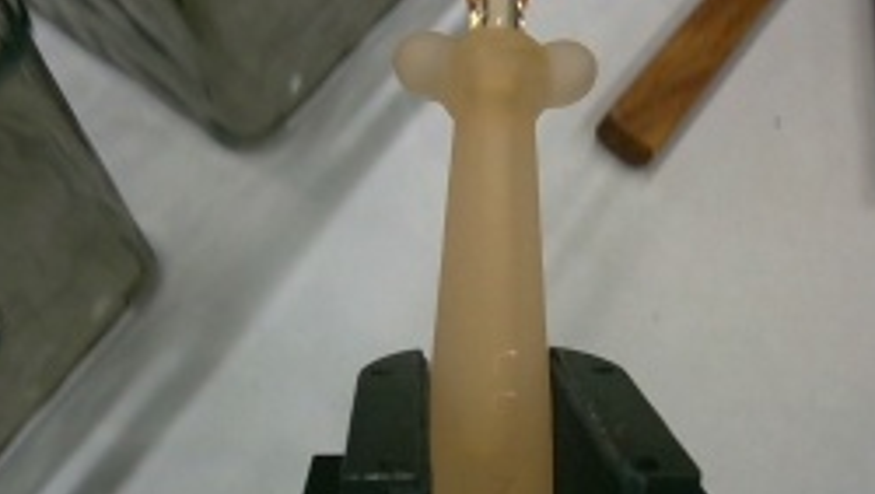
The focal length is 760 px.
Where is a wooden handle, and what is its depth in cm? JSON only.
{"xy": [638, 127], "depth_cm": 18.1}
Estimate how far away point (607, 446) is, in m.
0.07
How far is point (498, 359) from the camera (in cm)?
8.2
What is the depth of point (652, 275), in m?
0.18
